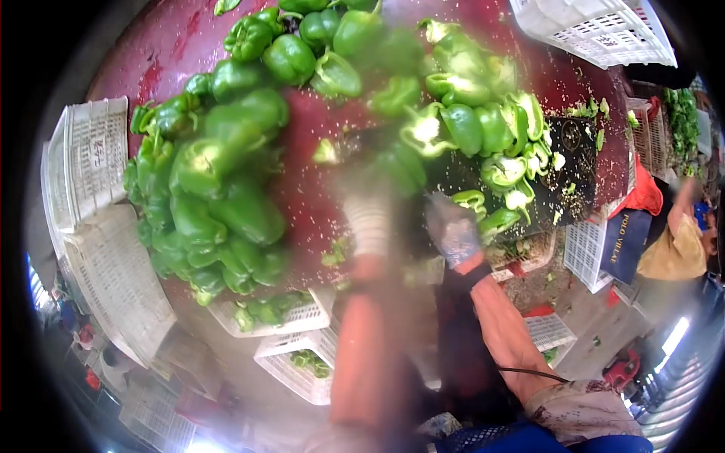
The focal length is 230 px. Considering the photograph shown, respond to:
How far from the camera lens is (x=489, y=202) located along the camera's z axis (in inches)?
18.30

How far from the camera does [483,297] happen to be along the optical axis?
0.320m

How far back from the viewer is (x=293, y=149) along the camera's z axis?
40.4 centimetres

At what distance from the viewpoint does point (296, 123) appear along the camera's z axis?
38.6 centimetres

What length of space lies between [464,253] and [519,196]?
0.193 m

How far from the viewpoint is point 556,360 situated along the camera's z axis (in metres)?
1.112

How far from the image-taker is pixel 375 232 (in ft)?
1.070

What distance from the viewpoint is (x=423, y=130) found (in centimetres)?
35.0

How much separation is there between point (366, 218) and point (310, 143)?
0.202 metres

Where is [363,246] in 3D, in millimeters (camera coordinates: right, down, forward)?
(-28, 18, 328)

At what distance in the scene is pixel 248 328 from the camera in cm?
67.7

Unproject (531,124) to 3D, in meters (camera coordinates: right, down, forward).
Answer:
(0.288, -0.211, 0.345)

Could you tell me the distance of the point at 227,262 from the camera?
344mm

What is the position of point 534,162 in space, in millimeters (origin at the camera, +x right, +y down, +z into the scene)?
(313, -147, 390)

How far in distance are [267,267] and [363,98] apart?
1.250ft
